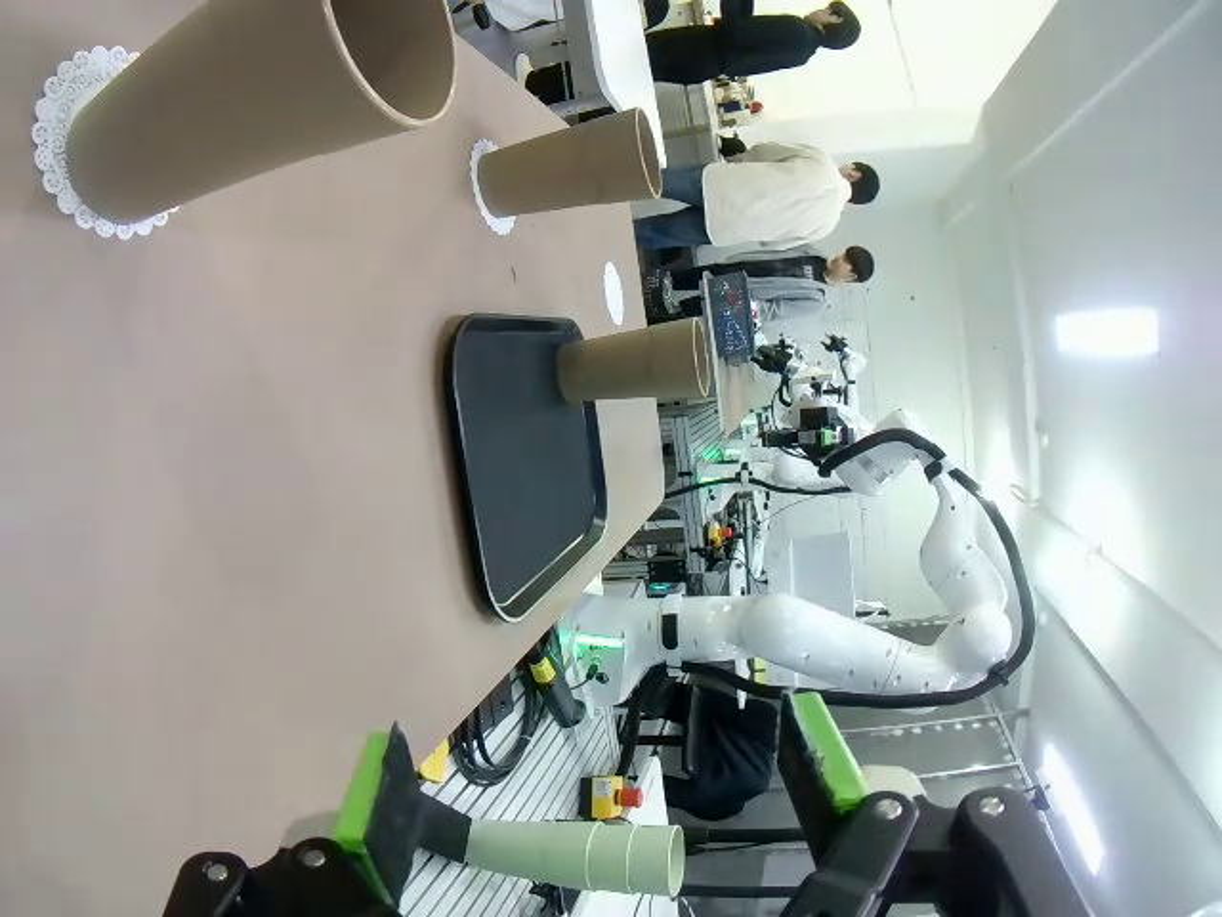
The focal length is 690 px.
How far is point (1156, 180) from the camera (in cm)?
183.1
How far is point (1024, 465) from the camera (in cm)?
367.0
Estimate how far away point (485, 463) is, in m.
0.569
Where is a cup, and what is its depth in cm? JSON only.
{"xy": [600, 161], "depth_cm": 57.0}
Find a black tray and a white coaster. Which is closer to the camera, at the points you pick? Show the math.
Black tray: at (527, 449), depth ≈ 66.0 cm
White coaster: at (79, 81), depth ≈ 20.2 cm
Comparison: 20.2 < 66.0
Closer: white coaster
